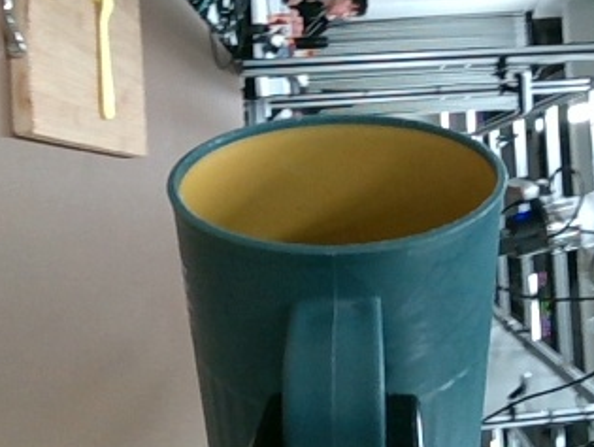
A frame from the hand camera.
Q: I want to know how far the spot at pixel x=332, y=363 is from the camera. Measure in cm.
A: 12.5 cm
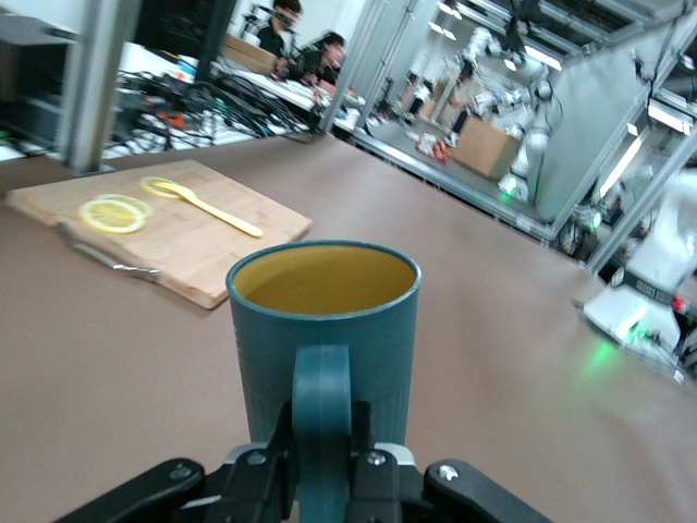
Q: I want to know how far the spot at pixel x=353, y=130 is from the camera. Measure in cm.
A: 222.5 cm
